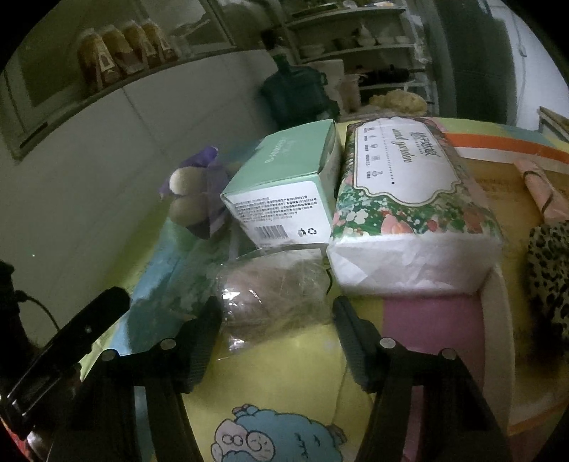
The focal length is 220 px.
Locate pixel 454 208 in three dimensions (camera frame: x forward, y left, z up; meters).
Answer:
(0.069, -0.072, 0.014)

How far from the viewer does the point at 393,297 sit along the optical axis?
0.366 ft

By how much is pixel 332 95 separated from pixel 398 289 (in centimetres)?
121.2

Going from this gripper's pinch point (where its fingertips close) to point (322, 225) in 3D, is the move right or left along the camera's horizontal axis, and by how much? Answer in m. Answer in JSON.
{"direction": "right", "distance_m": 0.024}

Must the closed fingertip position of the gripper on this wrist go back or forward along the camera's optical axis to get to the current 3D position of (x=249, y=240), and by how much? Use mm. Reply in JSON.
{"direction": "forward", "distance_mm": 29}

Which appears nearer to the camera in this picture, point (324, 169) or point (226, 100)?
point (324, 169)

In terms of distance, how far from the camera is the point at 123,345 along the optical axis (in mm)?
165

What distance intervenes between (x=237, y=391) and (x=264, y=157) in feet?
0.49

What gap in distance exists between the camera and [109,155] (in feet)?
0.91

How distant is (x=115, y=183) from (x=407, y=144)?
415 millimetres

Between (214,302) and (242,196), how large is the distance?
0.206 ft

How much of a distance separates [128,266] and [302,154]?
11.46 inches

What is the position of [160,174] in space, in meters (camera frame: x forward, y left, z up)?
(0.389, 0.245, 0.141)

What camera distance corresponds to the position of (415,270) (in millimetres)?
86

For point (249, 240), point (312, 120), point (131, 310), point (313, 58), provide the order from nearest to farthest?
1. point (249, 240)
2. point (131, 310)
3. point (312, 120)
4. point (313, 58)

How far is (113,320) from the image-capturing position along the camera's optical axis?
10.3 centimetres

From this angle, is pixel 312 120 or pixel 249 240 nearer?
pixel 249 240

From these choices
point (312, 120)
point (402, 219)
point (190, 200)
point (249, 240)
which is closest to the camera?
point (402, 219)

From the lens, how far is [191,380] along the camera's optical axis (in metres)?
0.06

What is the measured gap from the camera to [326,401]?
89 mm

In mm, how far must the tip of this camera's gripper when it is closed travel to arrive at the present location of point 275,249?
39

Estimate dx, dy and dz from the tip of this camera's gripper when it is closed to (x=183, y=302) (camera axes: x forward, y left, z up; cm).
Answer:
(0.5, 6.6, -0.4)

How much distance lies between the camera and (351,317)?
9.3 cm

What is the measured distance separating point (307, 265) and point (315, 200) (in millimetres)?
34

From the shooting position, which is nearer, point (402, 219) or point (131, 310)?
point (402, 219)

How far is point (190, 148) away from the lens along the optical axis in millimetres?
461

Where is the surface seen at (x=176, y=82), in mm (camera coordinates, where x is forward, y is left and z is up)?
(392, 258, 399)
